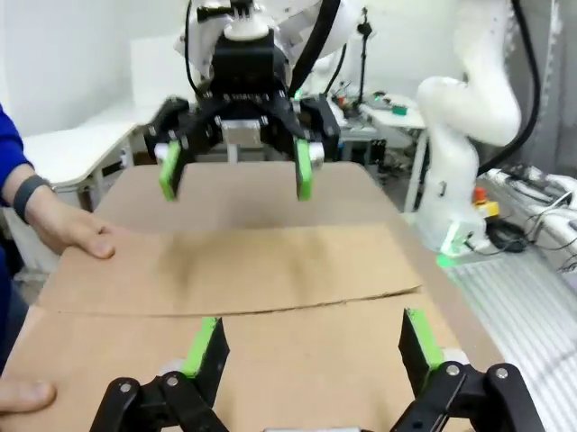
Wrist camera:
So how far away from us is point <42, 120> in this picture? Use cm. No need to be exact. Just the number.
147
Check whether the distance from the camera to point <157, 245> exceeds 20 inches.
No.
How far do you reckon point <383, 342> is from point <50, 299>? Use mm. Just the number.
278
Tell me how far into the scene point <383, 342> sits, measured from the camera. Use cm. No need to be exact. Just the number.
22
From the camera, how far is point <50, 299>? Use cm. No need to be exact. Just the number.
23
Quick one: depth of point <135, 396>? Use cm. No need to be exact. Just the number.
8
